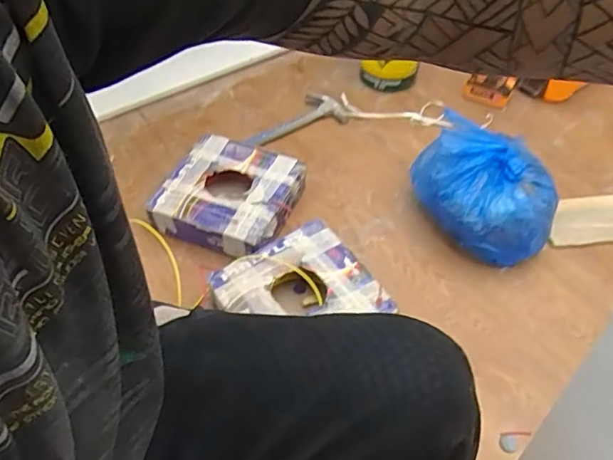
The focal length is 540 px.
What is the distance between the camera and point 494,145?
1058 mm

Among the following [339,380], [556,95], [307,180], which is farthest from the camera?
[556,95]

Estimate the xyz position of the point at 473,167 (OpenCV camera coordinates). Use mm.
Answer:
(329, -123, 1053)

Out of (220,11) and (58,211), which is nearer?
(220,11)

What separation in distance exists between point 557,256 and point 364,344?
2.731 feet

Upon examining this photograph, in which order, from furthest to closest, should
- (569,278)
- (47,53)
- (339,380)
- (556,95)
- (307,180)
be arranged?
(556,95) > (307,180) > (569,278) > (339,380) > (47,53)

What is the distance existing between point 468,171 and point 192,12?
35.53 inches

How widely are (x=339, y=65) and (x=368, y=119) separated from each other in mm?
209

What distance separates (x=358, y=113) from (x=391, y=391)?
3.541 feet

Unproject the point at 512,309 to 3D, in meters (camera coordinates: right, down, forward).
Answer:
(0.393, 0.152, 1.022)

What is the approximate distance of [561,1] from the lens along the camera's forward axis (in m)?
0.228

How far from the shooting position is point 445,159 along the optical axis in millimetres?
1077

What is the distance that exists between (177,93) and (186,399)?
116.1cm

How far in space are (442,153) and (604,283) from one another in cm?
40.4

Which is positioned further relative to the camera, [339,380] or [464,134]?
[464,134]

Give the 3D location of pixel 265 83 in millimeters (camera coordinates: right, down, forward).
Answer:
(-110, -398, 1455)

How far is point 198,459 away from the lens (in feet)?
1.419

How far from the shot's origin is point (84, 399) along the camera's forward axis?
34.3 centimetres

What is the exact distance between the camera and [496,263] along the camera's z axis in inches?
42.94

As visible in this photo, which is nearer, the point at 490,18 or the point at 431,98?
the point at 490,18

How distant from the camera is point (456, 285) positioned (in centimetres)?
106.8

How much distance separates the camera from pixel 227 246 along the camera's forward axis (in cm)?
109.1

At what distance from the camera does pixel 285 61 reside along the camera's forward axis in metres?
1.479
